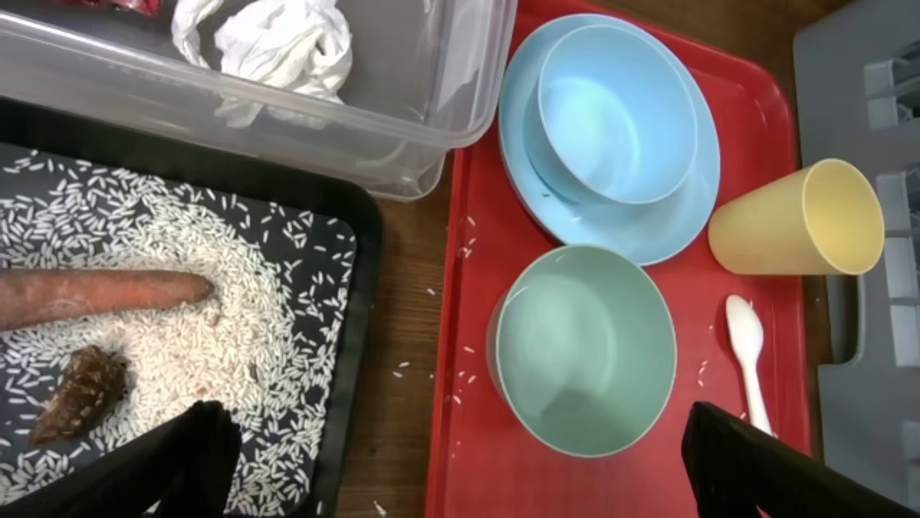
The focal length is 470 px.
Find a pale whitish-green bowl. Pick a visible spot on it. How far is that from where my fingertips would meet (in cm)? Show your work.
Where the fingertips would meet: at (455, 425), depth ≈ 9.5 cm
Pale whitish-green bowl: at (582, 343), depth ≈ 31.3 cm
Ahead = object depth - fingertip depth = 31.3 - 9.5 = 21.8 cm
Right of the fingertips ≈ 8.3 cm
Down from the fingertips ≈ 2.1 cm
Straight-line distance = sqrt(ahead^2 + right^2 + down^2) = sqrt(21.8^2 + 8.3^2 + 2.1^2) = 23.4 cm
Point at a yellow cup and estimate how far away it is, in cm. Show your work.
Position in the image: (802, 228)
Edge pixels: (796, 171), (796, 274)
Apparent span = 274 - 171 = 103 px
Real span ≈ 6.8 cm
Depth = focal length * real span / apparent span = 470 * 6.8 / 103 = 31.0 cm
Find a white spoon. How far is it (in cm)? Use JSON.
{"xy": [745, 328], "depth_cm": 35.5}
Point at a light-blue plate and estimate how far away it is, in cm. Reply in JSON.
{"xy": [650, 230], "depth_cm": 34.0}
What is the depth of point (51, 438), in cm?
19.9
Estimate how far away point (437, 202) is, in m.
0.299
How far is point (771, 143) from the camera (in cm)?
40.2
